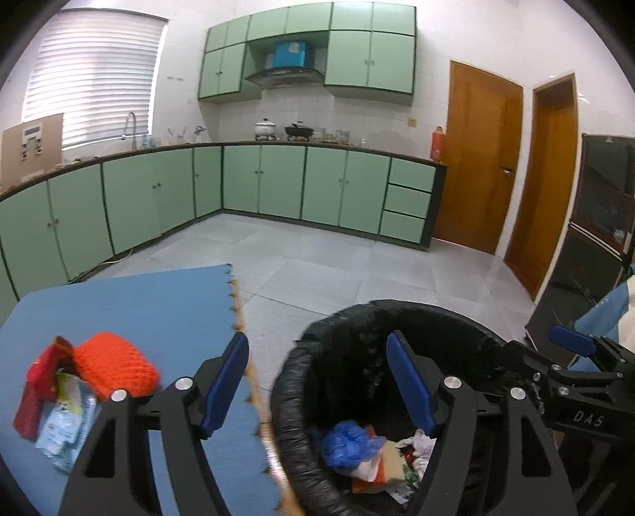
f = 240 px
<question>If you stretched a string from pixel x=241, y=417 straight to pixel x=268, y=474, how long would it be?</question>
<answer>6.1cm</answer>
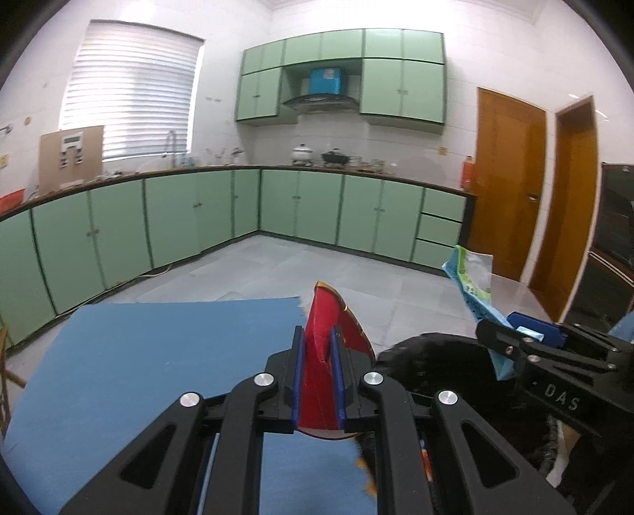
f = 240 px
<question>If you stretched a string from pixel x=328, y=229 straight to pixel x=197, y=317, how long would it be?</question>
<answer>193.9cm</answer>
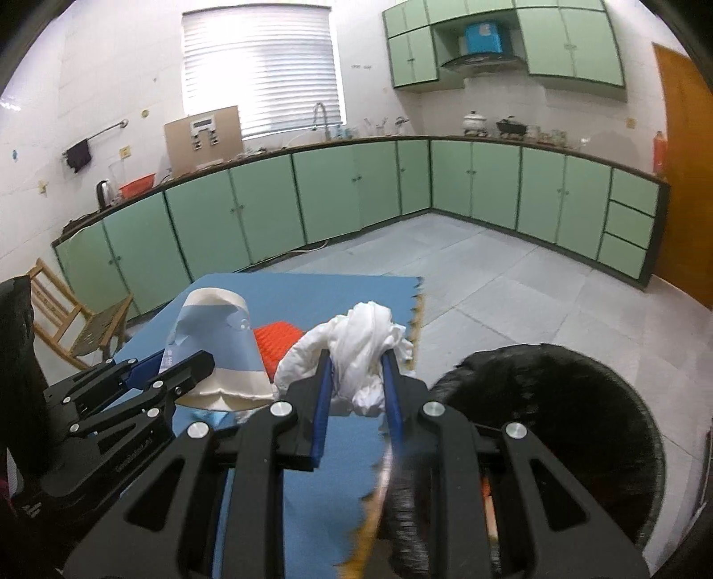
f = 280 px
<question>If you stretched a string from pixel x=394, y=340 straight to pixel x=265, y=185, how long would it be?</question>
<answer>174.6cm</answer>
